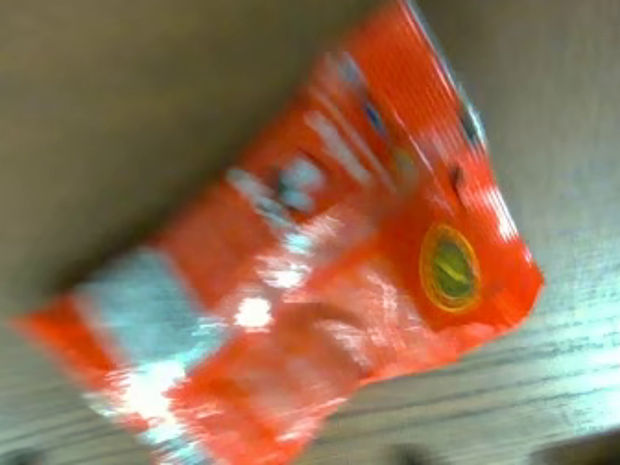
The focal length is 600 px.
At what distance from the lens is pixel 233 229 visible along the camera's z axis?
18.8 centimetres

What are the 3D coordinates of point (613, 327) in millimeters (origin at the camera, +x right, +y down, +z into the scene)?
(114, 37, 243)

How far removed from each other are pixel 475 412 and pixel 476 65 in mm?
130

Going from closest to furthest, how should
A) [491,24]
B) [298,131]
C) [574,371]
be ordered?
1. [298,131]
2. [491,24]
3. [574,371]

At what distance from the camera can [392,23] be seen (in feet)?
0.650

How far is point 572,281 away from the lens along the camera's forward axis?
23.7 centimetres

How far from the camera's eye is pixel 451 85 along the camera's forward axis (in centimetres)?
19.7

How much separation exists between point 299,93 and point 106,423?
0.478ft

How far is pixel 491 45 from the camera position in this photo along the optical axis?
8.54 inches

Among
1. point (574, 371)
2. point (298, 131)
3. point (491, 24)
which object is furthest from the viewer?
point (574, 371)

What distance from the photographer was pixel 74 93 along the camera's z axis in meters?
0.201

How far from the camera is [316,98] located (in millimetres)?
196

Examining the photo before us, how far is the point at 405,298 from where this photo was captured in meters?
0.195

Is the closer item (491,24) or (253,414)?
(253,414)

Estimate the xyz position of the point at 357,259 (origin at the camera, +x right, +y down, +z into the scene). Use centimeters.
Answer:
(1.4, 0.9, 19.0)

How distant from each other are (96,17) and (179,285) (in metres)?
0.095

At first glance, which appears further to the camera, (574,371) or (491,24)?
(574,371)

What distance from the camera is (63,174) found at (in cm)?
20.5

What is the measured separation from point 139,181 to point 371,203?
82 mm

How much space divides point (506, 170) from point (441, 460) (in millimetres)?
116

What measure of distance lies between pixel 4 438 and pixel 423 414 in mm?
167

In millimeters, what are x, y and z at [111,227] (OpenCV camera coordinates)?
(-72, -2, 211)

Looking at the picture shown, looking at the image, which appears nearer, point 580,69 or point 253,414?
point 253,414
